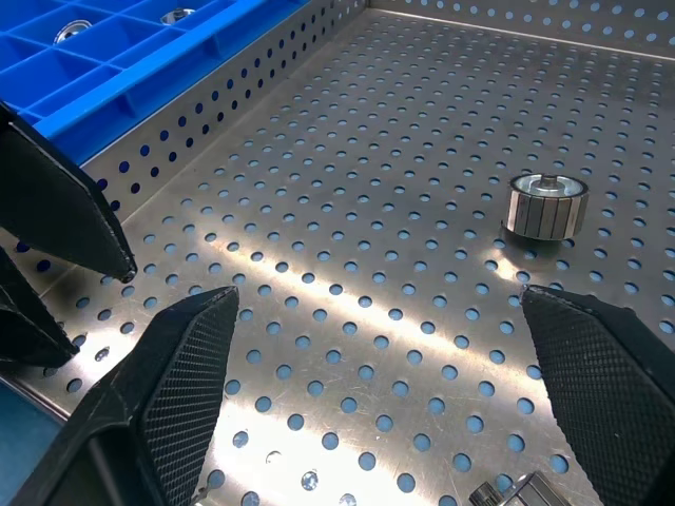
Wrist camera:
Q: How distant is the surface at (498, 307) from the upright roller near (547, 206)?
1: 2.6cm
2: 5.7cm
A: 2
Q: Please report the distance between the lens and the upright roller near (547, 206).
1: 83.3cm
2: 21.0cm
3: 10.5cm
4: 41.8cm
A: 2
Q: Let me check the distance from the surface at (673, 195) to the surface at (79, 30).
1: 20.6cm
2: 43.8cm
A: 2
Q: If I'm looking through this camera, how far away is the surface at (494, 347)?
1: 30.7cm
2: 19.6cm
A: 2
